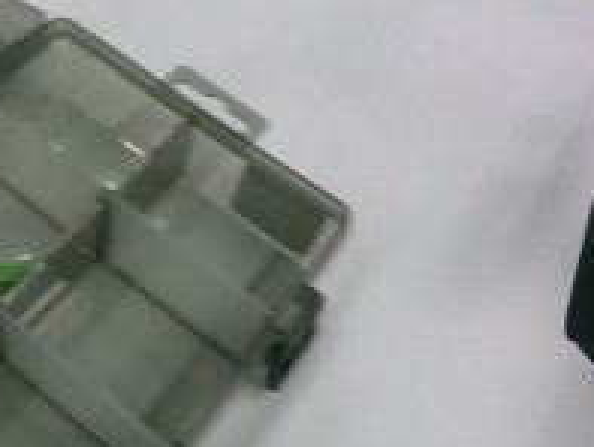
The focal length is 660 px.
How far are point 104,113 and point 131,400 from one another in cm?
11.2

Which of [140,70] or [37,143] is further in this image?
[140,70]

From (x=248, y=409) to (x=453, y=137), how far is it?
0.163m

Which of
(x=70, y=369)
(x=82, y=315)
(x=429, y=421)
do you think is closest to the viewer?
(x=70, y=369)

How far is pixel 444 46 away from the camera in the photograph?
0.346m

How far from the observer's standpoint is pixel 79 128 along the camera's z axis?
0.253 metres

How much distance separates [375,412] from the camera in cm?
23.2

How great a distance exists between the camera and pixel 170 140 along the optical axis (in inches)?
8.54

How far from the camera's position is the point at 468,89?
0.334 meters

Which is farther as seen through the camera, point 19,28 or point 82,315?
point 19,28

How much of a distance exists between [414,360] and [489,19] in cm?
21.1

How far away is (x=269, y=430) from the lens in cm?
21.7

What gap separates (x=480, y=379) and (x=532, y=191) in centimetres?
9.9

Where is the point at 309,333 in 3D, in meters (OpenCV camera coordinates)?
(0.003, 0.036, 0.222)

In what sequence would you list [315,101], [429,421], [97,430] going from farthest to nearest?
[315,101]
[429,421]
[97,430]

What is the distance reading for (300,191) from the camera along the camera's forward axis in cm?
22.4

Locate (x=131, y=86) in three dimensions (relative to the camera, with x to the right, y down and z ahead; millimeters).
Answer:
(-61, -50, 232)

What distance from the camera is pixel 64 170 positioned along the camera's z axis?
20.3 cm

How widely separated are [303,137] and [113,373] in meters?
0.131

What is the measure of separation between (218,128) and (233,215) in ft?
0.125

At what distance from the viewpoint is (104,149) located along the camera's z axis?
0.253m

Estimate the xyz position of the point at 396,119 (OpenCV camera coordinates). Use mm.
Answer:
(44, -48, 309)

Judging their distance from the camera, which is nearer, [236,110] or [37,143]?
[37,143]
